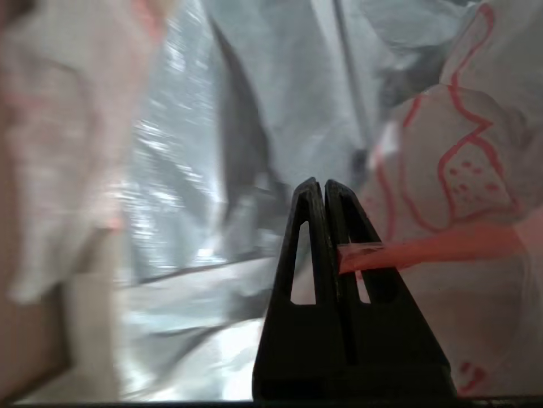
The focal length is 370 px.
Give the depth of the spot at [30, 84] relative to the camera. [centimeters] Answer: 48.7
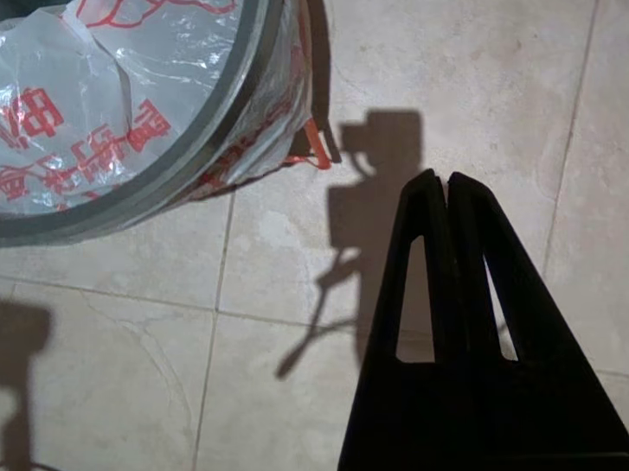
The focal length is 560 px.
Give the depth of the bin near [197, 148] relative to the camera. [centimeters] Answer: 26.6
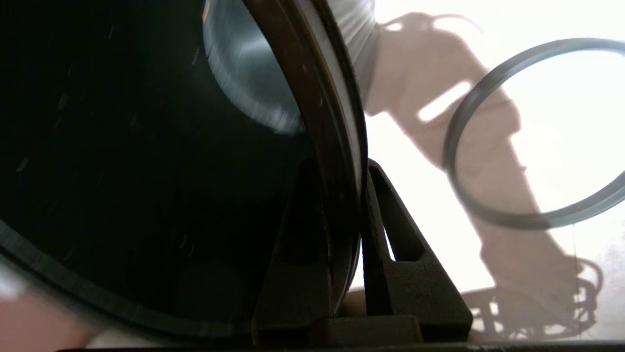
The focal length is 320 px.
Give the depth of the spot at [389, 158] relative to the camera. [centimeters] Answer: 44.2
